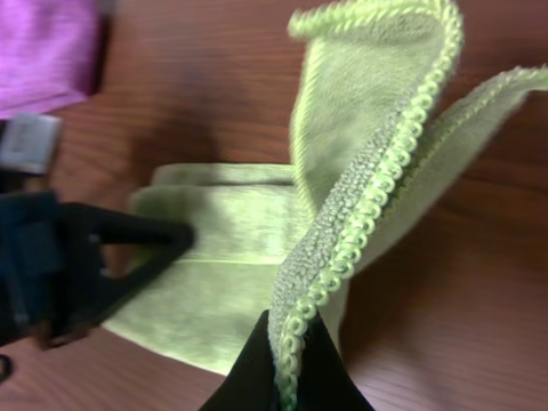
Query: What distance is there between the surface at (180, 225) and the surface at (80, 131) (inches)? Reply in plain English.
Result: approx 7.3 inches
Query: The surface at (199, 287) is how far from the surface at (289, 353) (inches)? Reply in plain English.
Result: Approximately 7.0 inches.
Query: For this image, determine the depth of the surface at (540, 187). I need it in inches. Reply in plain English.
Result: The surface at (540, 187) sits about 6.9 inches away.
Query: At what distance from the camera does the surface at (289, 353) appear (inches)? Reply in plain English.
Result: Maybe 2.8 inches.
